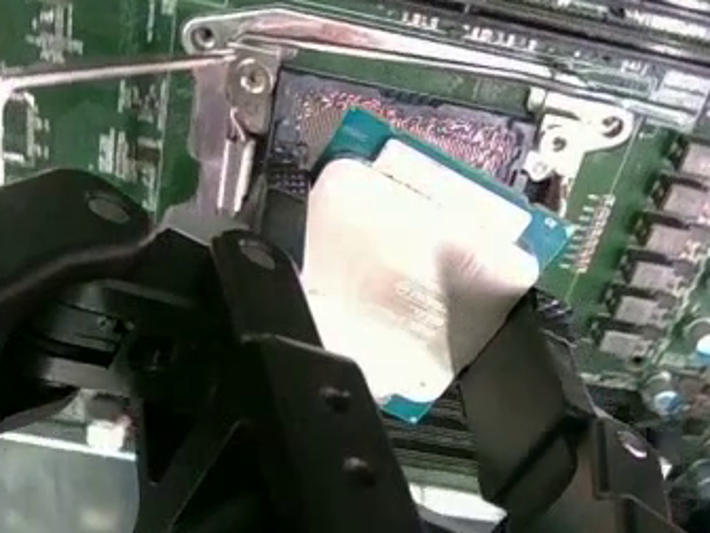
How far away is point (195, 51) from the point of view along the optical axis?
187 millimetres

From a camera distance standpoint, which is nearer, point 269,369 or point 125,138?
point 269,369

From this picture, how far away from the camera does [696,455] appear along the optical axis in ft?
0.81

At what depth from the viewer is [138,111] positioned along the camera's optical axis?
7.69 inches

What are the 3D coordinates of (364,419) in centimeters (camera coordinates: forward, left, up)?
(8.4, -0.1, -1.5)

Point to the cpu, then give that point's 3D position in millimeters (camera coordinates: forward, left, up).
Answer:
(417, 267), at (147, -11, 0)

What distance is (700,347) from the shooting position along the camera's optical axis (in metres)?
0.22

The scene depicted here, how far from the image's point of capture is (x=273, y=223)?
0.13 meters

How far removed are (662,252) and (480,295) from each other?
8.0cm

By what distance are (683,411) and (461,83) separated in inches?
4.56

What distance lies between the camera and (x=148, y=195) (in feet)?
0.68

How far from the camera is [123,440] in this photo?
8.91 inches

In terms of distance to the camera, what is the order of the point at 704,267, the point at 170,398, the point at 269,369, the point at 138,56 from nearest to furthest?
the point at 269,369
the point at 170,398
the point at 138,56
the point at 704,267

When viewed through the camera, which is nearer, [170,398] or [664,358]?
[170,398]

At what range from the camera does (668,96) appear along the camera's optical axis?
0.19 m

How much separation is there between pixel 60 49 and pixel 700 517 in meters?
0.16

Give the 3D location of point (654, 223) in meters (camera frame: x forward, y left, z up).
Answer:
(0.202, -0.071, 0.010)

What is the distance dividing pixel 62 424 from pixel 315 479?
0.19m
